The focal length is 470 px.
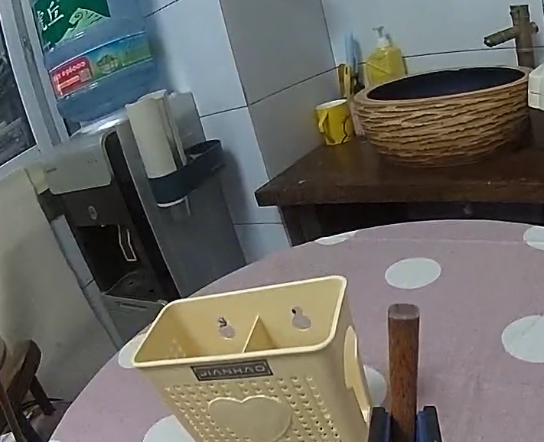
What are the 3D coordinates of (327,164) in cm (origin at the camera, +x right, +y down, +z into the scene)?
(12.4, -12.9, 107.1)

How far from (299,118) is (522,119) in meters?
0.570

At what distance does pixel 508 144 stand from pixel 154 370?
75.9cm

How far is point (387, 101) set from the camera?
2.725ft

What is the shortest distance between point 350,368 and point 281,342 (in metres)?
0.069

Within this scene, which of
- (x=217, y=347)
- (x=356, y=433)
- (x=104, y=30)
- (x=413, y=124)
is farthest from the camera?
(x=104, y=30)

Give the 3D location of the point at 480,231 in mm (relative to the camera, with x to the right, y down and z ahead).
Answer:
(278, 9, 589)

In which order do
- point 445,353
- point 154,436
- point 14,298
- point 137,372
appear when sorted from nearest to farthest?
point 445,353 < point 154,436 < point 137,372 < point 14,298

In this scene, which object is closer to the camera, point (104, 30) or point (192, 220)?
point (104, 30)

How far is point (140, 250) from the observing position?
1.047 m

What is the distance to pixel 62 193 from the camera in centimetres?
110.5

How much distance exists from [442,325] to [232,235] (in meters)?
0.847

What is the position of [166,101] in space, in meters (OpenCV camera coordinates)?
(-0.224, -0.246, 0.932)

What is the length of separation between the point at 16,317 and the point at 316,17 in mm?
1094

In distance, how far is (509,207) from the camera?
0.754 meters

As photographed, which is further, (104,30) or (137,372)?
(104,30)

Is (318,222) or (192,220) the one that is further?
(192,220)

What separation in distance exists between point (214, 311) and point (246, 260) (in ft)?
3.127

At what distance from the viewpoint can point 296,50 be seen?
1168 millimetres

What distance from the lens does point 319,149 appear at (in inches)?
47.45

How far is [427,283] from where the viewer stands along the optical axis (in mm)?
524

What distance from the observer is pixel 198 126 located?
1143mm

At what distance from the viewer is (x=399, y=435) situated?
0.366 ft
